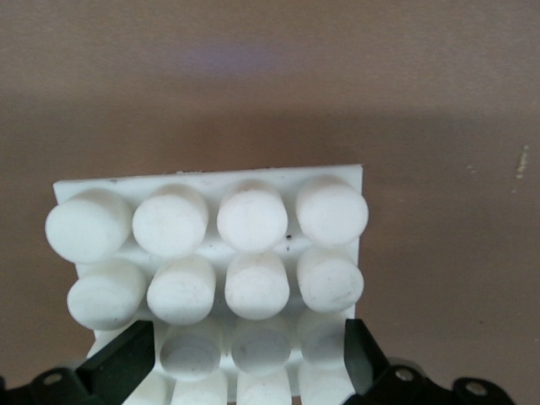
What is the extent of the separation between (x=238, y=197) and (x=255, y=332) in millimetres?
61

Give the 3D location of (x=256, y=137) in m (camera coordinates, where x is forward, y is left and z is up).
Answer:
(0.135, 0.007, 0.028)

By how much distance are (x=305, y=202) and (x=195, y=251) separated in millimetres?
52

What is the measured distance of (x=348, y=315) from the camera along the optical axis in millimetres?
146

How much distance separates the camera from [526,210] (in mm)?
154

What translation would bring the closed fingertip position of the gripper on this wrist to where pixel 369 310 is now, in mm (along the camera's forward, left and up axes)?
(3, -61, 5)

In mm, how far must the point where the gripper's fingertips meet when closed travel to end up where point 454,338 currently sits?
112

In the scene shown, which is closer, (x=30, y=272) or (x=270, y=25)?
(x=270, y=25)

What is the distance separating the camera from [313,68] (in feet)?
0.419

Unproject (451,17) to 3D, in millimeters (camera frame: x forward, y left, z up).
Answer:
(125, -69, 72)

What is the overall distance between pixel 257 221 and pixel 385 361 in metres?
0.066

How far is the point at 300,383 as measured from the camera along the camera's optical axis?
15.5 centimetres

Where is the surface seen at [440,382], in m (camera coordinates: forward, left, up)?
(0.188, -0.098, -0.104)

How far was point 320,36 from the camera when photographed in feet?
0.407

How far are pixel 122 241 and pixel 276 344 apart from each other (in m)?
0.077

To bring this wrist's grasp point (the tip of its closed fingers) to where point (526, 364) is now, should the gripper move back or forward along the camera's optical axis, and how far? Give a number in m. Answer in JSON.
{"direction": "forward", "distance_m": 0.023}

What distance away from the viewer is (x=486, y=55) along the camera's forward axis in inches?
5.13

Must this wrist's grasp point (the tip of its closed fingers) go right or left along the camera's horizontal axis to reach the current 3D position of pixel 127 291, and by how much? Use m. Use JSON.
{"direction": "left", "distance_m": 0.046}

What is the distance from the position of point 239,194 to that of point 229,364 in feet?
0.294

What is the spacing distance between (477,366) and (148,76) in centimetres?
22.6

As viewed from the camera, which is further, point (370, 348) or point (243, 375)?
point (243, 375)

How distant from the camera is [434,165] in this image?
144 mm

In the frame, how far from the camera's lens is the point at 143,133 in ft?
0.432

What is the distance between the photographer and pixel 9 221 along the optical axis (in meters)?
0.140

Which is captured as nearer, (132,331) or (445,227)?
(132,331)
